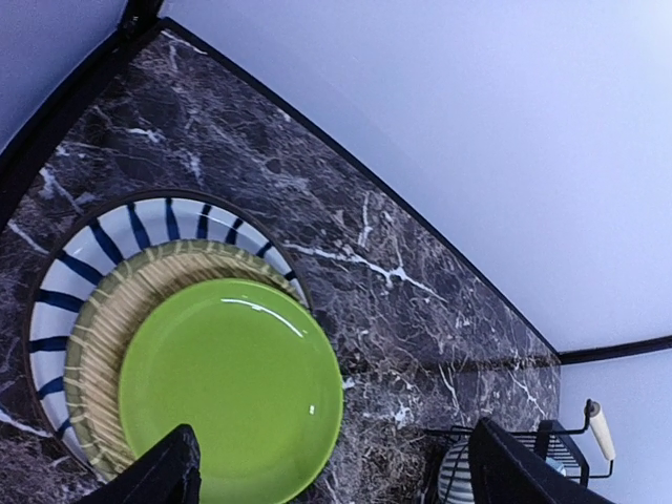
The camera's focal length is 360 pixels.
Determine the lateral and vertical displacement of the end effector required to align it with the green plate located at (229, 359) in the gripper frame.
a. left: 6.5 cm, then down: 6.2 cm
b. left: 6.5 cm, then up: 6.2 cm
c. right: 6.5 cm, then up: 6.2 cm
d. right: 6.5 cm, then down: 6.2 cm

a

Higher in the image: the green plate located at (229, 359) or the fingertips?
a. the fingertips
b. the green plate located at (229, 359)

b

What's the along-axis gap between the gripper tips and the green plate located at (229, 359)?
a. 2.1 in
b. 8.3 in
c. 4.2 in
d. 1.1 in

c

